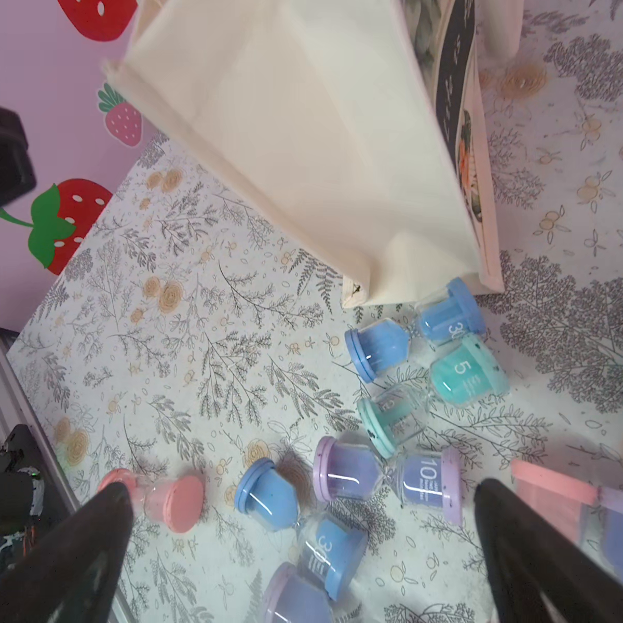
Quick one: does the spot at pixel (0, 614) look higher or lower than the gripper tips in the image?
The spot at pixel (0, 614) is lower in the image.

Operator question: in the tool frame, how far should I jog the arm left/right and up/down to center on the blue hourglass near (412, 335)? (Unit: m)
To center the blue hourglass near (412, 335) on the tool axis, the gripper moves 0.089 meters right and 0.059 meters down.

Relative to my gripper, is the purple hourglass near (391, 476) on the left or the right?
Should be right.

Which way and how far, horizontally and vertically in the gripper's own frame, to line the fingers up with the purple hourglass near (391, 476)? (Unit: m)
The gripper should go 0.066 meters right and 0.134 meters down.

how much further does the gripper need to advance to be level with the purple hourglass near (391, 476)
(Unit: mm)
About 117 millimeters along the axis.

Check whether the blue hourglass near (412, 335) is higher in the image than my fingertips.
Yes.

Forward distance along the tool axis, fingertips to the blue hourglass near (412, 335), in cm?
18.2 centimeters from the fingertips.

